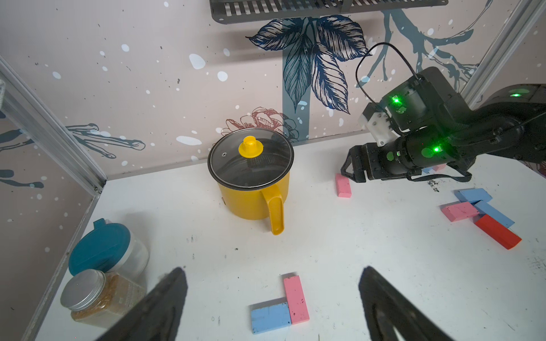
**Check: the pink crossbar block located at column 293, row 284 lies to the left of the end effector? Answer yes or no.**
no

**What forward distance along the tool axis separates the fingertips from the pink crossbar block located at column 293, row 284? (Unit: mm) Reply in plain English.**
Looking down the gripper's axis, the fingertips are behind the pink crossbar block located at column 293, row 284 by 144mm.

**vertical gripper-frame offset to the pink crossbar block located at column 293, row 284? (Unit: mm) Reply in plain English.**
In the end effector frame, the vertical misalignment between the approach axis and the pink crossbar block located at column 293, row 284 is 227mm down.

**By how much should the gripper move forward to bring its tips level with the blue block located at column 270, row 317? (Unit: mm) Reply in plain English.**
The axial distance from the jaws to the blue block located at column 270, row 317 is 104mm.

**Q: in the tool frame, how should the end effector translate to align with the blue block located at column 270, row 317? (Unit: mm) Reply in plain English.**
To center the blue block located at column 270, row 317 on the tool axis, the gripper moves 2mm to the left and 242mm down.

